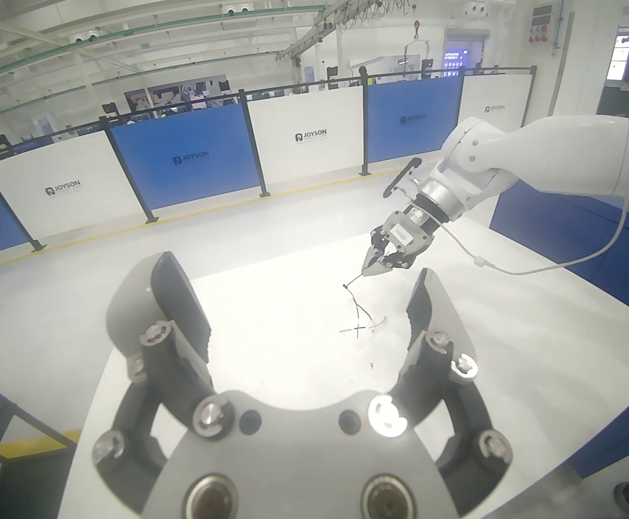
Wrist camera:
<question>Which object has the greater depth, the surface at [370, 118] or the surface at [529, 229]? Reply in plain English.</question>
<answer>Looking at the surface at [370, 118] and the surface at [529, 229], the one further back is the surface at [370, 118].</answer>
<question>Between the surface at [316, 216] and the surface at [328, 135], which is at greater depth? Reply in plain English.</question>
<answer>Given the surface at [316, 216] and the surface at [328, 135], the farther one from the lens is the surface at [328, 135].</answer>
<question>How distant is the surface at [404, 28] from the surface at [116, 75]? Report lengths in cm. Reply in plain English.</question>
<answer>The vector from the surface at [116, 75] to the surface at [404, 28] has a length of 520 centimeters.</answer>
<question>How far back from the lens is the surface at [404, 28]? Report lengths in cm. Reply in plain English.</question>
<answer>The surface at [404, 28] has a depth from the camera of 397 centimeters.</answer>
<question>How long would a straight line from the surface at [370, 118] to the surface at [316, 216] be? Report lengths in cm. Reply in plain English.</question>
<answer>As the crow flies, the surface at [370, 118] to the surface at [316, 216] is 162 centimeters.</answer>
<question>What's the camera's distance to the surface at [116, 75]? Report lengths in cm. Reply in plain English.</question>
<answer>The z-distance from the camera to the surface at [116, 75] is 376 centimeters.</answer>
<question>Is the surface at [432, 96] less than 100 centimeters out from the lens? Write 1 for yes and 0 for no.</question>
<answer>0</answer>
